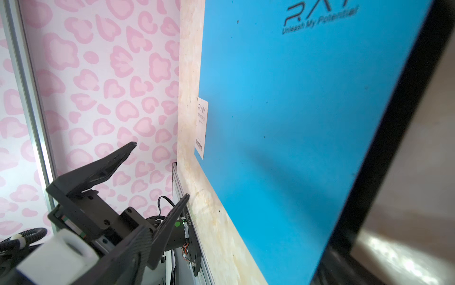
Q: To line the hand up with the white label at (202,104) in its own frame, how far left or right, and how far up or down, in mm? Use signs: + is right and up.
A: (-32, 27)
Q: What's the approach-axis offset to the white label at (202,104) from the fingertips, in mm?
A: 178
